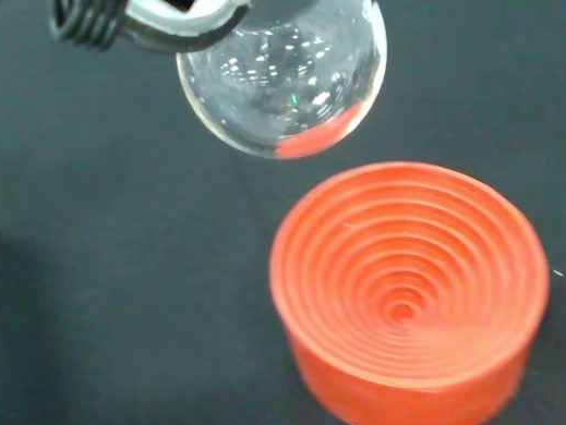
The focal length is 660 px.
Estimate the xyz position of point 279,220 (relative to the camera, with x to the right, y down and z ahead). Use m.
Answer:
(-0.002, 0.004, 0.333)

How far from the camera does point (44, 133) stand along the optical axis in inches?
15.51

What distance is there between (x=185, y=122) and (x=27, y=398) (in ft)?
0.57

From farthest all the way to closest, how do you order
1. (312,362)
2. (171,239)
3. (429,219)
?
(171,239), (429,219), (312,362)

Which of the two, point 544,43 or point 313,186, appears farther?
point 544,43

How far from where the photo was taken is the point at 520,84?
0.37m

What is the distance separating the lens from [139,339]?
0.30 meters

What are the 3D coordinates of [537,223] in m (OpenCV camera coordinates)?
(0.118, 0.005, 0.314)

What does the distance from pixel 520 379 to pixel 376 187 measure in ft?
0.31

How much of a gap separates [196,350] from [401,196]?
0.367 feet

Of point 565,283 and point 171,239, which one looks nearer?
point 565,283

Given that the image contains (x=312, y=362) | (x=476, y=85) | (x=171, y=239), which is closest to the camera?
(x=312, y=362)

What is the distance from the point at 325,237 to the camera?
275mm

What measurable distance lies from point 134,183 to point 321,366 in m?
0.17

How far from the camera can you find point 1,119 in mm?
406

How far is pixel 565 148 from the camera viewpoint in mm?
339

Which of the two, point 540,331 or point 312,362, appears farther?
point 540,331

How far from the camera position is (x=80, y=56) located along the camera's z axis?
17.15 inches

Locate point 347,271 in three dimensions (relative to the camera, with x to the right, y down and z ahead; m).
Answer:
(0.026, 0.025, 0.275)

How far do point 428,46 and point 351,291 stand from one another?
19.1 cm

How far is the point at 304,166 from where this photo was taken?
0.35 m

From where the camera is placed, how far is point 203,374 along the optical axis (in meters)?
0.29

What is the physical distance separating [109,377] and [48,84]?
0.21 m
